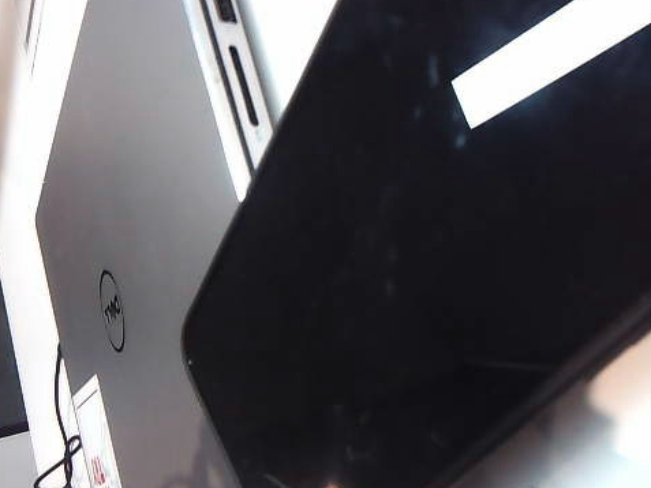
depth at the spot at (x=53, y=122)	46.3 cm
the spot at (x=288, y=222) compared to the spot at (x=583, y=485), nearer	The spot at (x=583, y=485)
deeper object, the spot at (x=154, y=62) vs the spot at (x=56, y=405)	The spot at (x=56, y=405)
